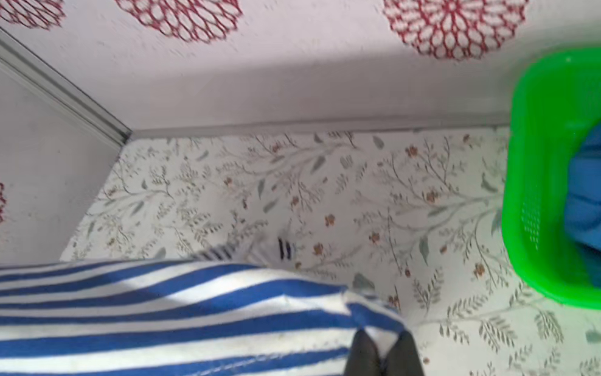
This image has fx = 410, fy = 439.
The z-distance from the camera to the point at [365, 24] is 49.8 cm.
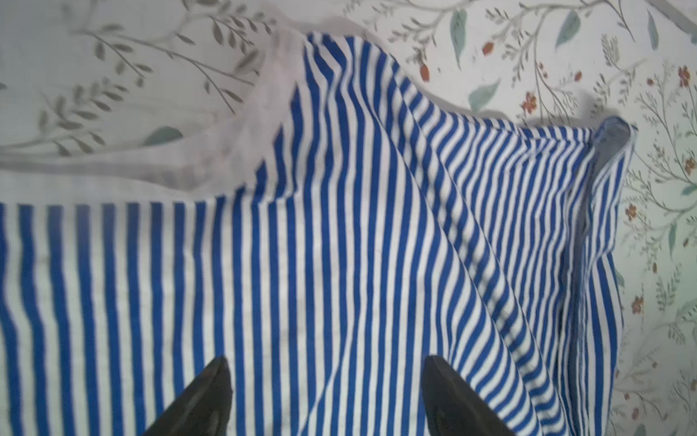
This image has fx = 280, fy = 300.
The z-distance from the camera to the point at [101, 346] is 12.4 cm.
